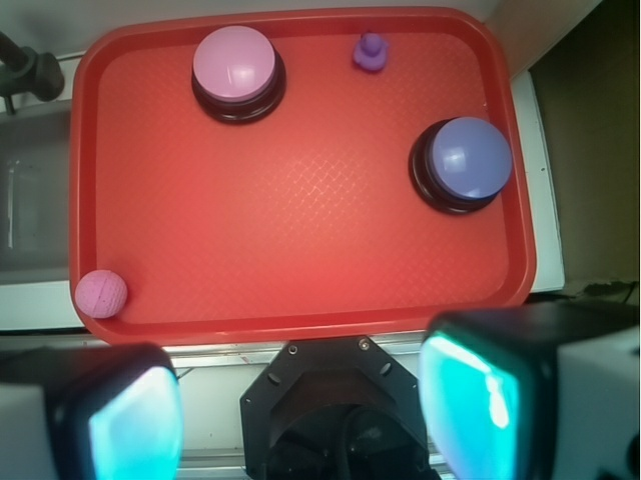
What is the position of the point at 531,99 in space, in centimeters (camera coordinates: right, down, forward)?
(23.9, -15.3, 32.8)

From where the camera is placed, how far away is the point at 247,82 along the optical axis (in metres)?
0.283

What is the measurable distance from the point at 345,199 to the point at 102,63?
0.942ft

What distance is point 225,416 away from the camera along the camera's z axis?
11.99 inches

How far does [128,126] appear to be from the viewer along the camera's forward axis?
324 mm

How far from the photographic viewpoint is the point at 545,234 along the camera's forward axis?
0.321 meters

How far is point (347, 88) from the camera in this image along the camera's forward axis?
0.325m

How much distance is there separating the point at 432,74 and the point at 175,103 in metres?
0.261

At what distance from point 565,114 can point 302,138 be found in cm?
25.5

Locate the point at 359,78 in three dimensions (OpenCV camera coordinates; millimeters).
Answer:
(55, -167, 326)

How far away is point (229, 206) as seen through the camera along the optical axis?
318mm

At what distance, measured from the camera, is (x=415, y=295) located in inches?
12.16

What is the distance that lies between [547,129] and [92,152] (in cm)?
46.3

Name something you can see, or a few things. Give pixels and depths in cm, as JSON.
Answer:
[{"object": "ball", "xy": [101, 293], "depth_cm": 28.2}]

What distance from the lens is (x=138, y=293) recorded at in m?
0.310
